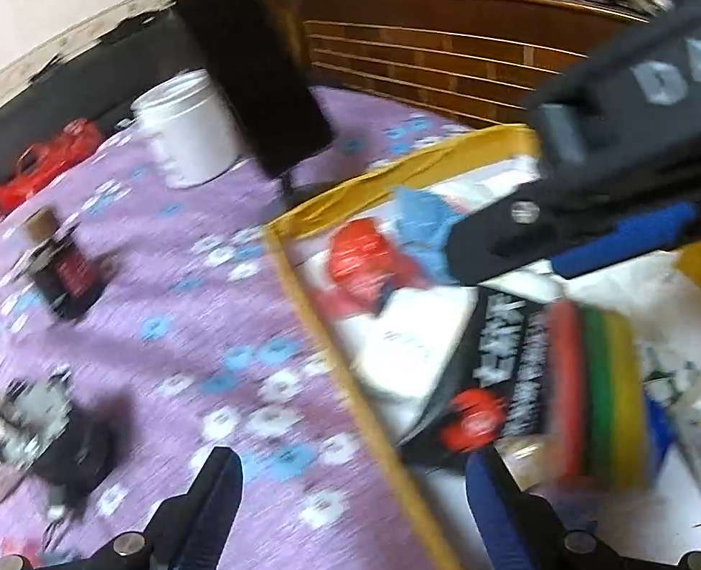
Question: Could you work out the distance between the spot at pixel (348, 395) and the spot at pixel (344, 11)? [millimetres]
Answer: approximately 1224 millimetres

Question: Tell me which of the spot at pixel (199, 214) and the spot at pixel (348, 395) sits nearer to the lens.
Answer: the spot at pixel (348, 395)

Question: How far back from the lens is the spot at pixel (371, 92)? [millimetres]
Answer: approximately 1212 millimetres

Question: Does the camera see the spot at pixel (344, 11) at a greater distance than the spot at pixel (686, 404)?
Answer: yep

Question: Distance of the spot at pixel (358, 357) from the lens? [millimetres]
Answer: approximately 233 millimetres

Question: Tell me how far into the scene the spot at pixel (349, 336) sits, measured from the camera. [millimetres]
Answer: approximately 267 millimetres

Question: what is distance between the spot at pixel (199, 214) and the spot at pixel (349, 336)
[millimetres]
Answer: approximately 221 millimetres

